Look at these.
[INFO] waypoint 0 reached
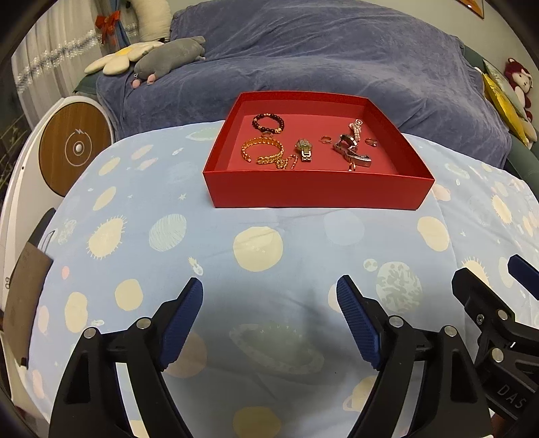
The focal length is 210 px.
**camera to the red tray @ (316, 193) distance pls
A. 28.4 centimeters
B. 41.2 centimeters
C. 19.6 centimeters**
C.

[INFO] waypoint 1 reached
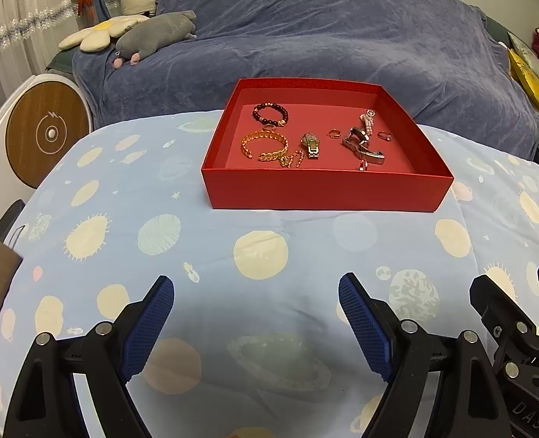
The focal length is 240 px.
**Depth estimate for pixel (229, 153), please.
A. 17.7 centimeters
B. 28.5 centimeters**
B.

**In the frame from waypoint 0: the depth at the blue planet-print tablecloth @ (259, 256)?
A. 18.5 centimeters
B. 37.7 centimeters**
A.

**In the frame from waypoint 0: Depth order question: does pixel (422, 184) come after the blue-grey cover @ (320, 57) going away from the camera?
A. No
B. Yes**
A.

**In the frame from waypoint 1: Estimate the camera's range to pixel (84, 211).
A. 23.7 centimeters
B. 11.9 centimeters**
A.

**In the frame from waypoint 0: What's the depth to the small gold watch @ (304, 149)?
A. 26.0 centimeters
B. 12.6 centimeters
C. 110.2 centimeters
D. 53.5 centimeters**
A.

